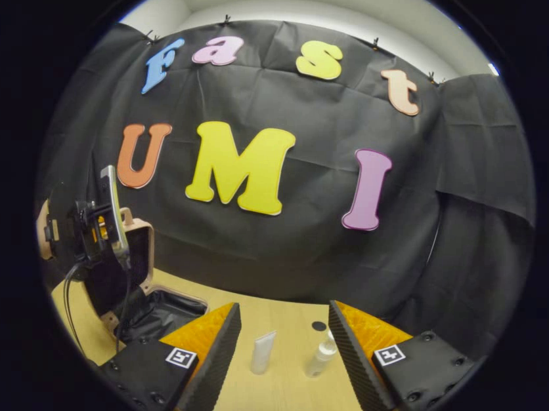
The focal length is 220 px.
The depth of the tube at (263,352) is 35.7 cm.
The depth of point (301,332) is 60.1 cm.
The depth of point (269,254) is 75.2 cm.
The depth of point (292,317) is 68.6 cm.
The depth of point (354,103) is 71.3 cm.
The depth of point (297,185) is 72.8 cm.
